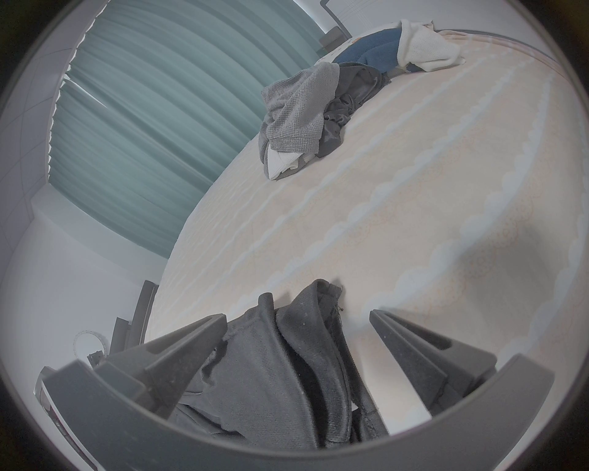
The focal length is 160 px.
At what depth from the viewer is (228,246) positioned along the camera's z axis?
1.003 feet

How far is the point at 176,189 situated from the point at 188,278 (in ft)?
4.752

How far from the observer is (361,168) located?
0.544 ft

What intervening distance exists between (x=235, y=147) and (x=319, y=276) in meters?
1.456

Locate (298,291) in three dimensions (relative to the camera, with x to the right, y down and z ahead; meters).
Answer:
(0.004, 0.053, 0.146)

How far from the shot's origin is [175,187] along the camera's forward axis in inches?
53.55

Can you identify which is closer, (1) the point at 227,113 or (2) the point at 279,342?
(2) the point at 279,342

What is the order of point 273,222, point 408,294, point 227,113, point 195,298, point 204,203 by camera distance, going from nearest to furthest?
1. point 408,294
2. point 273,222
3. point 195,298
4. point 204,203
5. point 227,113

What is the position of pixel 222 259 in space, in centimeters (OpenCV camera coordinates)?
(-14.2, 4.8, 29.9)

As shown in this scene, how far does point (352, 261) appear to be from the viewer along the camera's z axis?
12.5 centimetres

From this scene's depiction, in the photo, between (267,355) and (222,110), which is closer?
(267,355)

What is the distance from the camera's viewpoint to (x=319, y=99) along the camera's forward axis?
0.204 m

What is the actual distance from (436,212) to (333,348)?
120 millimetres

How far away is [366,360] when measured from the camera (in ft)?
0.269

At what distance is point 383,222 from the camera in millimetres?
121

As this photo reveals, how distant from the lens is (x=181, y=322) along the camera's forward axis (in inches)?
12.75

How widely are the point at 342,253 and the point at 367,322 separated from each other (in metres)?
0.060

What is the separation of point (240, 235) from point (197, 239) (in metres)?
0.379

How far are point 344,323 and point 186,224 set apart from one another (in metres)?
1.446

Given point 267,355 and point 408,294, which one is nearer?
point 408,294

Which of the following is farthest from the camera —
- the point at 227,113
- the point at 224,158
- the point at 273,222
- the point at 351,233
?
the point at 224,158

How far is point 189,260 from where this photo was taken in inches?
20.15

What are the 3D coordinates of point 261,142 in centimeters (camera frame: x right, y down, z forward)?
(-7.4, -21.4, 32.9)
